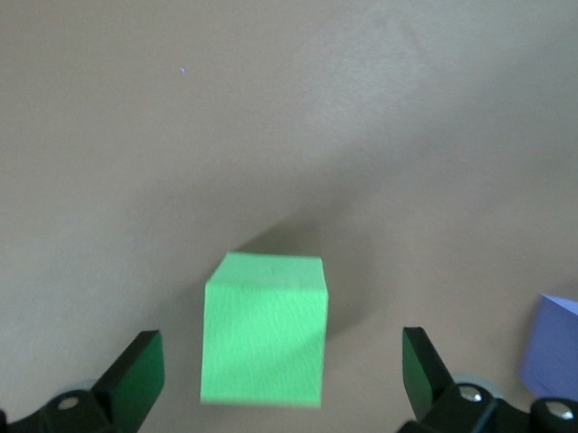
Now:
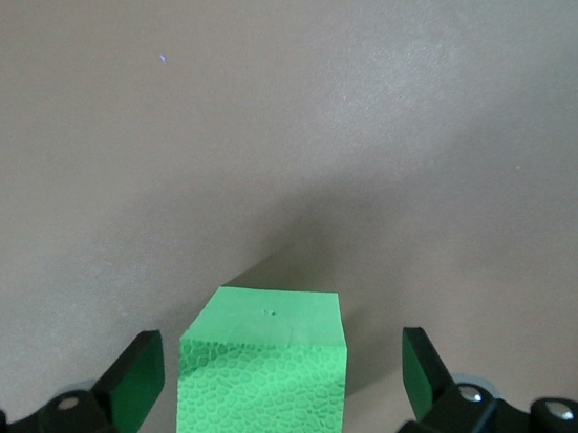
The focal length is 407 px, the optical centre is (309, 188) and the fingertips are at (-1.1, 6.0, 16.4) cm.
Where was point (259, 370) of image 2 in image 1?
[263, 311]
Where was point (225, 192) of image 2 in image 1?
[232, 179]
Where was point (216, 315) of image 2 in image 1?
[229, 271]
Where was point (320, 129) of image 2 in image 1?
[309, 128]
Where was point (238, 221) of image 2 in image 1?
[242, 202]
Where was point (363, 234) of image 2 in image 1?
[342, 212]
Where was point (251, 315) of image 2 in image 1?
[255, 271]
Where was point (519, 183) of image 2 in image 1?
[464, 173]
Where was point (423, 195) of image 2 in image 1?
[389, 181]
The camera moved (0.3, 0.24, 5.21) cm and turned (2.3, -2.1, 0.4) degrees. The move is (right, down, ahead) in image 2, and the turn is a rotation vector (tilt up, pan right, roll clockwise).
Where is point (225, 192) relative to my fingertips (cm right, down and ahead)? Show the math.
Same point in image 1: (232, 179)
Lens distortion: small
Corrected for the turn = (232, 179) rotated by (-2.3, 2.1, -0.4) degrees = (247, 196)
Parallax in x = 247 − 225 = 22 px
Pixels from centre = 247 − 309 = -62 px
Depth = (focal length × move right − pixels from centre × move ahead) ÷ parallax = (407 × 0.3 − (-62) × 5.21) ÷ 22 = (122.1 − (-323.02)) ÷ 22 = 445.12 ÷ 22 = 20.2 cm
Right of the camera = (x − centre x) × depth ÷ focal length = (225 − 309) × 20.2 ÷ 407 = -4.2 cm
Down from the camera = (y − centre y) × depth ÷ focal length = (192 − 188) × 20.2 ÷ 407 = 0.2 cm
Offset = (right, down, depth) − fingertips = (-4.2, 0.2, 20.2) − (-1.1, 6.0, 16.4) = (-3.1, -5.8, 3.8) cm
Between the fingers? no
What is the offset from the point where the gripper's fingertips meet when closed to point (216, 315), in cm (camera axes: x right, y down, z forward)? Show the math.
Same point in image 1: (229, 271)
Lens distortion: small
Corrected for the turn = (229, 271) rotated by (-2.3, 2.1, -0.4) degrees = (244, 288)
Parallax in x = 244 − 216 = 28 px
Pixels from centre = 244 − 309 = -65 px
Depth = (focal length × move right − pixels from centre × move ahead) ÷ parallax = (407 × 0.3 − (-65) × 5.21) ÷ 28 = (122.1 − (-338.65)) ÷ 28 = 460.75 ÷ 28 = 16.5 cm
Right of the camera = (x − centre x) × depth ÷ focal length = (216 − 309) × 16.5 ÷ 407 = -3.8 cm
Down from the camera = (y − centre y) × depth ÷ focal length = (315 − 188) × 16.5 ÷ 407 = 5.1 cm
Offset = (right, down, depth) − fingertips = (-3.8, 5.1, 16.5) − (-1.1, 6.0, 16.4) = (-2.7, -0.9, 0.1) cm
Between the fingers? maybe
